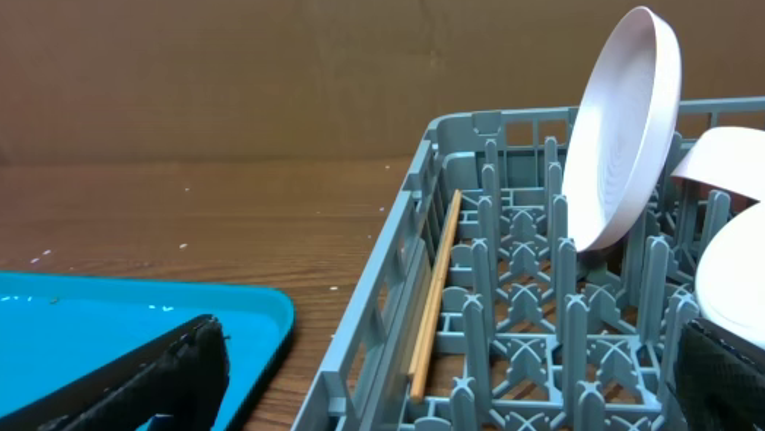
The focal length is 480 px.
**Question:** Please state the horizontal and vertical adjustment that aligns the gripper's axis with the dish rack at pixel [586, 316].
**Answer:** The alignment correction needed for the dish rack at pixel [586, 316] in the tool frame is 6.7 cm to the right and 9.4 cm down.

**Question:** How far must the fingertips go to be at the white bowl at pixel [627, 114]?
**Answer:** It measures 32.8 cm.

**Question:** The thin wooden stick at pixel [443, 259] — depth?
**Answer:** It's roughly 38.4 cm from the lens.

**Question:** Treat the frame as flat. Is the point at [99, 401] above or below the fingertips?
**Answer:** In the frame, the point at [99, 401] is below the fingertips.

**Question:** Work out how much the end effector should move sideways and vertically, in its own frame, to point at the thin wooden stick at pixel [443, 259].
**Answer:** Move 0.7 cm to the left and 15.5 cm down.

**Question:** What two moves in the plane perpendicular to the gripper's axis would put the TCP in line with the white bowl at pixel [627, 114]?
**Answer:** The alignment correction needed for the white bowl at pixel [627, 114] in the tool frame is 14.0 cm to the right and 4.7 cm down.

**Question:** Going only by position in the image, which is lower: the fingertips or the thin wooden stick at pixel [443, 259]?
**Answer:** The fingertips are lower in the image.

